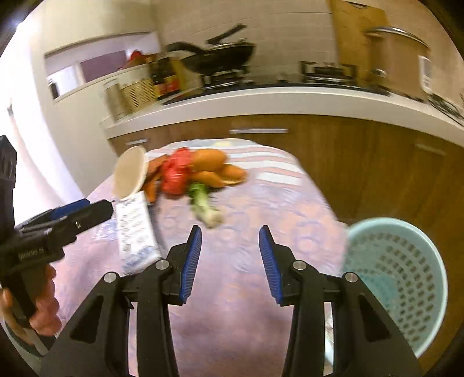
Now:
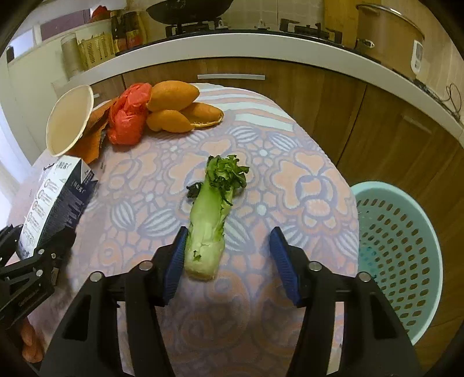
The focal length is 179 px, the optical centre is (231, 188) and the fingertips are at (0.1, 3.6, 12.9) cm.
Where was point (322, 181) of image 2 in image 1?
[315, 226]
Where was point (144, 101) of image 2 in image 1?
[188, 163]
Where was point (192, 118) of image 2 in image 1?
[223, 177]
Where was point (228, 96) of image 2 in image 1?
[252, 154]
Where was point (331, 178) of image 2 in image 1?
[323, 223]
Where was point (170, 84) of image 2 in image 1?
[206, 152]
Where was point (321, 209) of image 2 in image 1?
[310, 247]
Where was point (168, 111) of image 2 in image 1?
[205, 172]
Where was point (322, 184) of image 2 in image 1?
[314, 228]
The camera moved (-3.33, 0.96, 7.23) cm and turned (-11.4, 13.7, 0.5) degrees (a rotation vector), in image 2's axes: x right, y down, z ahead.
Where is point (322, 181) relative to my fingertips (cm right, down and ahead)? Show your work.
Match in image 1: (315, 226)
Lens distortion: small
Corrected for the turn = (315, 226) rotated by (11.4, -13.7, -0.5) degrees = (266, 188)
Disparity in x = 266 - 322 = -56 px
Pixels from centre = 266 - 231 = 35 px
Depth = (focal length * move right - pixels from centre * move ahead) / disparity = (179 * (-3.33) - 35 * 7.23) / (-56) = (-596.07 - 253.05) / (-56) = -849.12 / (-56) = 15.2 cm
Right of the camera: about 8.5 cm
Down from the camera: about -0.7 cm
Offset = (right, down, depth) - fingertips = (8.5, -0.7, 15.2) - (0.1, 3.6, 12.9) = (8.4, -4.3, 2.3) cm
Would the fingertips close on that exact spot? no
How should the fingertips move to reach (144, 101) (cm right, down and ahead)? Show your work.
Match in image 1: (188, 163)
Lens distortion: too large to triangulate
Depth: about 16.6 cm
Right of the camera: about -9.7 cm
Down from the camera: about -9.8 cm
Offset = (right, down, depth) - fingertips = (-9.7, -9.8, 16.6) - (0.1, 3.6, 12.9) = (-9.8, -13.4, 3.7) cm
Would the fingertips close on that exact spot? no
